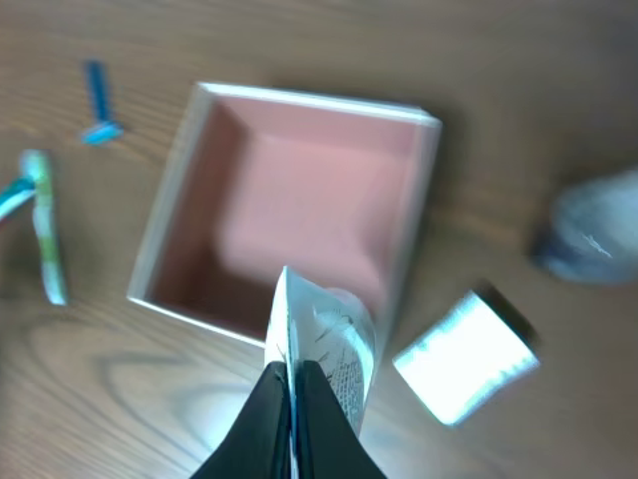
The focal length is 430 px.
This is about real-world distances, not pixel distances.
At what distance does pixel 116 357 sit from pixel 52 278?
0.393 feet

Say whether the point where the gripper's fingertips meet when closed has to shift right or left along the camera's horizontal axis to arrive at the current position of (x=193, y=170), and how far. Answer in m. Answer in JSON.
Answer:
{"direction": "left", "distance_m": 0.102}

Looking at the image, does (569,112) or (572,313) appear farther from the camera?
(569,112)

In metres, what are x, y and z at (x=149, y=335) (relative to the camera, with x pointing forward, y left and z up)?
(0.421, 0.170, -0.097)

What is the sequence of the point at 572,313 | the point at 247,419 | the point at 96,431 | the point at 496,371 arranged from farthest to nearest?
the point at 96,431
the point at 572,313
the point at 496,371
the point at 247,419

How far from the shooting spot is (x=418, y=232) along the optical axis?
1.272ft

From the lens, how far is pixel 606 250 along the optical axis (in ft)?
0.855

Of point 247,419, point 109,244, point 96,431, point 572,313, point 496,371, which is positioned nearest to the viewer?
point 247,419

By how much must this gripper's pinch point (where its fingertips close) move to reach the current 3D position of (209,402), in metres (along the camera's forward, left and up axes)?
(0.301, 0.096, -0.117)

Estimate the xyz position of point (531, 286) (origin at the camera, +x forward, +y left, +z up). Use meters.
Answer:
(0.360, -0.171, -0.038)

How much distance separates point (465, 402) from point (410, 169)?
19.8 cm

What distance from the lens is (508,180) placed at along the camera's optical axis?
1.247ft

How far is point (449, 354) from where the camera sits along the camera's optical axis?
336mm

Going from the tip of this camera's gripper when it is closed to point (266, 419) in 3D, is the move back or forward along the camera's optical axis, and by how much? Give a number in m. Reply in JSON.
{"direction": "back", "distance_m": 0.029}

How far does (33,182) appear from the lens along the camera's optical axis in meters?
0.488

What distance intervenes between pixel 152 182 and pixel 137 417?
0.239m

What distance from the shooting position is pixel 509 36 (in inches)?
15.96

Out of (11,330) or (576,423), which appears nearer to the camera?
(576,423)

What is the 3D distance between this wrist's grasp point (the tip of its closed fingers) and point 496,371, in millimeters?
276

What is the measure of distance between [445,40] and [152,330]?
40.2cm

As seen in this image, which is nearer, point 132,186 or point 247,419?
point 247,419

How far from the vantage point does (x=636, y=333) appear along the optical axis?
339 millimetres

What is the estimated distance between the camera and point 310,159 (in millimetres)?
421

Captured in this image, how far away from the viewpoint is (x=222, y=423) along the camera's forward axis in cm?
38.9

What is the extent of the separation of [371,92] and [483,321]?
23.5 cm

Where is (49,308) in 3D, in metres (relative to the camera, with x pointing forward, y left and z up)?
(0.452, 0.296, -0.075)

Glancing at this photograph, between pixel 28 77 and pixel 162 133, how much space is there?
0.231 metres
